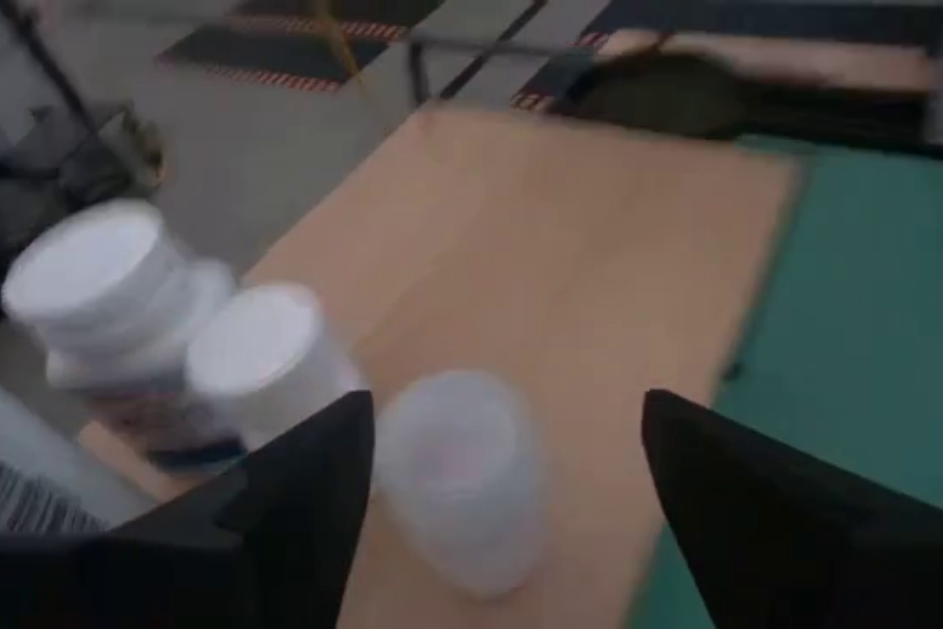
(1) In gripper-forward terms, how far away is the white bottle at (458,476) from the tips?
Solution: 0.3in
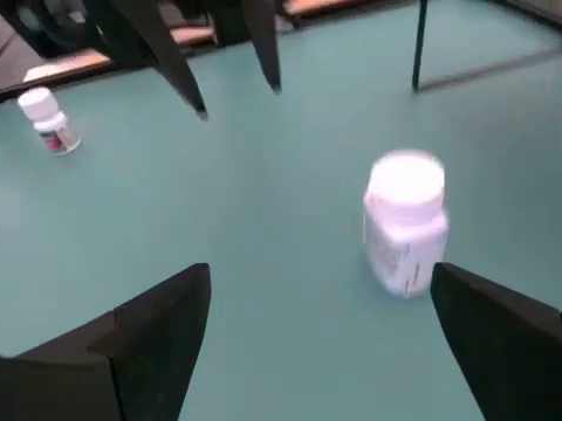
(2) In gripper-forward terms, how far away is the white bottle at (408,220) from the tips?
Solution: 3.5in
